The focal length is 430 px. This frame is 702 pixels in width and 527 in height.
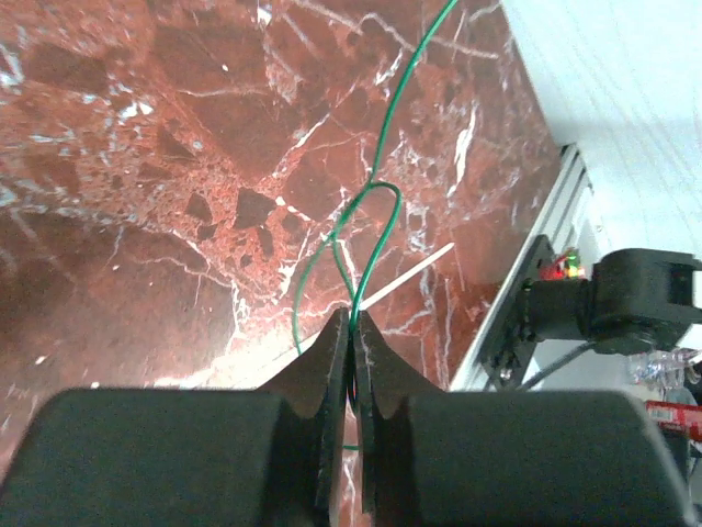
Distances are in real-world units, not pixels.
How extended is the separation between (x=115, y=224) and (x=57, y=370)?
6.9cm

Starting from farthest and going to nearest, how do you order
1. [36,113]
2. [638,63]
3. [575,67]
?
[575,67] > [638,63] > [36,113]

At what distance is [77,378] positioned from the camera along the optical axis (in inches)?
7.34

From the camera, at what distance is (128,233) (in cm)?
20.6

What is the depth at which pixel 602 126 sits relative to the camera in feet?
1.938

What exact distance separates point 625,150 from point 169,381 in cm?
64.7

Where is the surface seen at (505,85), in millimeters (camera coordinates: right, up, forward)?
(175, 206, 488)

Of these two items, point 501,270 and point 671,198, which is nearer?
point 501,270

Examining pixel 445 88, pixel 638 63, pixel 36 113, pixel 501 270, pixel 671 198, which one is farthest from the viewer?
pixel 671 198

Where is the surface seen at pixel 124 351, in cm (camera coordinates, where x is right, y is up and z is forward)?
(-10.7, -4.1, 20.0)

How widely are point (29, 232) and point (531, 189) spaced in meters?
0.485

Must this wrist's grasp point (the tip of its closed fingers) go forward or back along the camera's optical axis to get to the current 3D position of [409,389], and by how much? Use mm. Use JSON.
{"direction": "back", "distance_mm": 68}

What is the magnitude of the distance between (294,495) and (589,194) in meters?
0.706

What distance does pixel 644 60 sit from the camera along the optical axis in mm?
518

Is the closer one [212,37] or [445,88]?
[212,37]

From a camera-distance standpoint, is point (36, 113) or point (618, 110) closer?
point (36, 113)

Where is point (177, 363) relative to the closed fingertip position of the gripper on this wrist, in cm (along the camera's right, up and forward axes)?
(-8.2, -3.2, 6.6)

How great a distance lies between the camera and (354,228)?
1.012 feet

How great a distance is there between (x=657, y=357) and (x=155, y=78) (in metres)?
0.797

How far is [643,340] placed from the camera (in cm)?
34.3

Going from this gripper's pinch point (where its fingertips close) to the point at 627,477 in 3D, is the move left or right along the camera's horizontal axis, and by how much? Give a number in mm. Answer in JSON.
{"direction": "right", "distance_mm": 26}

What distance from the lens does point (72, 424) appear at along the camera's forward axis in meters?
0.033

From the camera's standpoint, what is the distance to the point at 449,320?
375 millimetres

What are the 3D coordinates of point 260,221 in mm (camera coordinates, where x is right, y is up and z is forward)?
(-55, 26, 257)

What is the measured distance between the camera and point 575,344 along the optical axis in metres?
0.547

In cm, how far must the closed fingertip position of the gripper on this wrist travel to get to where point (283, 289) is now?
11.9

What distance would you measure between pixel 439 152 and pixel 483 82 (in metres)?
0.128
